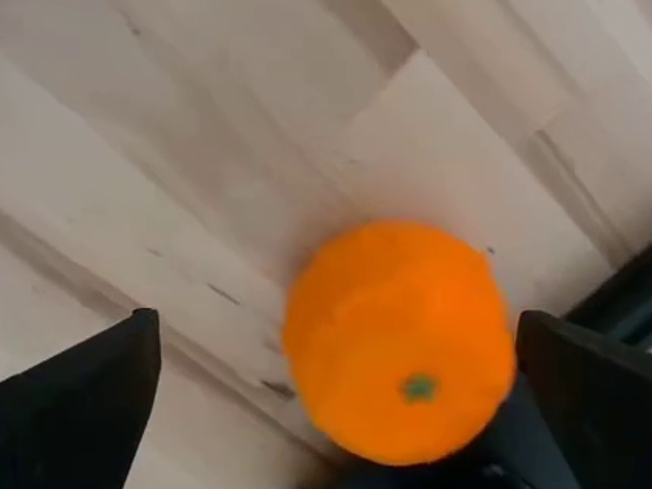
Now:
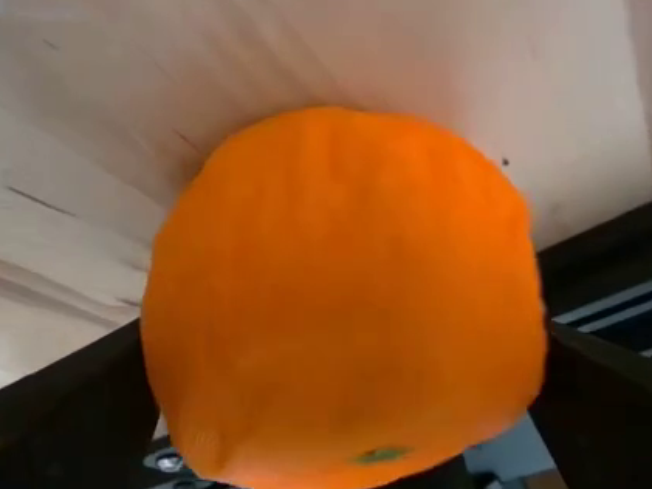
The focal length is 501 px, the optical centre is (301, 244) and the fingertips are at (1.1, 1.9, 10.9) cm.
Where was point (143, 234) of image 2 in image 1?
[277, 318]
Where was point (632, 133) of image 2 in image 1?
[569, 229]
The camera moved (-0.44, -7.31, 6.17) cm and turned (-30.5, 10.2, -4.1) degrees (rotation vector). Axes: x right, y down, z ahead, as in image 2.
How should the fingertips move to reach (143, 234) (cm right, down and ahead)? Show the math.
Same point in image 1: (277, 318)
Lens distortion: small
With the camera's turn undone = (277, 318) rotated by (30.5, -10.2, 4.1) degrees = (183, 33)
Shift in y = 33 - 234 = -201 px
Pixels from centre = 33 - 244 = -211 px
Depth = (focal length * move down - pixels from centre * move ahead) / shift = (501 * (-7.31) - (-211) * 6.17) / (-201) = (-3662.31 - (-1301.87)) / (-201) = -2360.44 / (-201) = 11.7 cm
Right of the camera = (x - centre x) * depth / focal length = (143 - 301) * 11.7 / 501 = -3.7 cm
Down from the camera = (y - centre y) * depth / focal length = (234 - 244) * 11.7 / 501 = -0.2 cm
From the fingertips = (right, down, depth) - fingertips = (-3.7, -0.2, 11.7) - (1.1, 1.9, 10.9) = (-4.8, -2.1, 0.8) cm
Is that point where the fingertips would close? maybe
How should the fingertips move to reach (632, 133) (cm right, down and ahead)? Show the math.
Same point in image 1: (569, 229)
Lens distortion: small
With the camera's turn undone = (569, 229) rotated by (30.5, -10.2, 4.1) degrees = (505, -38)
Shift in y = -38 - 133 = -171 px
Pixels from centre = -38 - 244 = -282 px
Depth = (focal length * move down - pixels from centre * move ahead) / shift = (501 * (-7.31) - (-282) * 6.17) / (-171) = (-3662.31 - (-1739.94)) / (-171) = -1922.37 / (-171) = 11.2 cm
Right of the camera = (x - centre x) * depth / focal length = (632 - 301) * 11.2 / 501 = 7.4 cm
Down from the camera = (y - centre y) * depth / focal length = (133 - 244) * 11.2 / 501 = -2.5 cm
From the fingertips = (right, down, depth) - fingertips = (7.4, -2.5, 11.2) - (1.1, 1.9, 10.9) = (6.3, -4.4, 0.3) cm
Is that point where the fingertips would close? no
